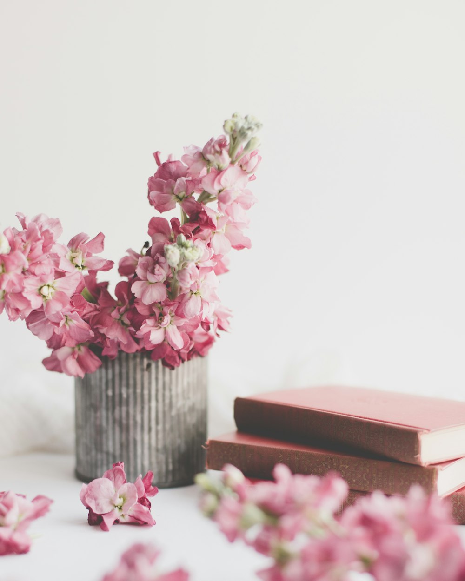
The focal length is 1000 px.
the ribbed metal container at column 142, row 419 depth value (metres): 0.753
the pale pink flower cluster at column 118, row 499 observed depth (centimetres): 66.1
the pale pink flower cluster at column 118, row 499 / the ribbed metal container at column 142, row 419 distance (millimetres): 101
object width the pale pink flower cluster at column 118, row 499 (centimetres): 5.0
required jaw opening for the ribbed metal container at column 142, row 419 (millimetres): 100
